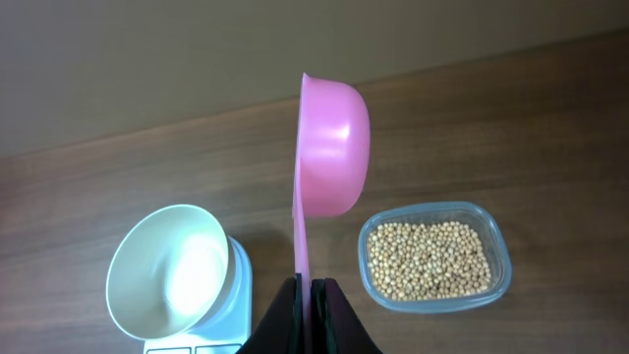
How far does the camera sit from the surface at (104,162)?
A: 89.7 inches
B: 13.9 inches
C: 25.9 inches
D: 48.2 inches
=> C
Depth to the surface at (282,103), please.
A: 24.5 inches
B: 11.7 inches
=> A
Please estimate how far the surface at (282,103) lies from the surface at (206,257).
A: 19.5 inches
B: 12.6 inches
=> B
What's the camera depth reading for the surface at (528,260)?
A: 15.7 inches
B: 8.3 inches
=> A
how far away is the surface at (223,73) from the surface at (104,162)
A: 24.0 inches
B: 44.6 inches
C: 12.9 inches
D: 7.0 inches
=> C
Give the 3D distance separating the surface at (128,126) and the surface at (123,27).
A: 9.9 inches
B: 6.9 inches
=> A
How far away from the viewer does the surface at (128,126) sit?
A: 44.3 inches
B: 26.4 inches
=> B
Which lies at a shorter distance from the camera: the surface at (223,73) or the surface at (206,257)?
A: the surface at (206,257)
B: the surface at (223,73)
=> A
